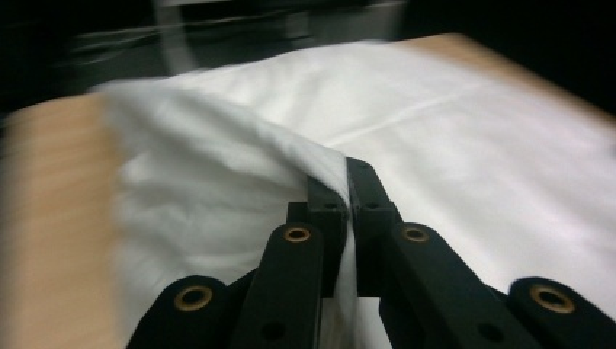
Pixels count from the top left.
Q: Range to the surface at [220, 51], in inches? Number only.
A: 72.8
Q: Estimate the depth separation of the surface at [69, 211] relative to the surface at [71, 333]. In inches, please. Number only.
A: 2.9
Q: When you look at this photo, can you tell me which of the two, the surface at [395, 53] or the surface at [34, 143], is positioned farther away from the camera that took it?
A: surface at [395, 53]
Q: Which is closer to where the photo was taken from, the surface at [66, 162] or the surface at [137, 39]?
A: surface at [66, 162]
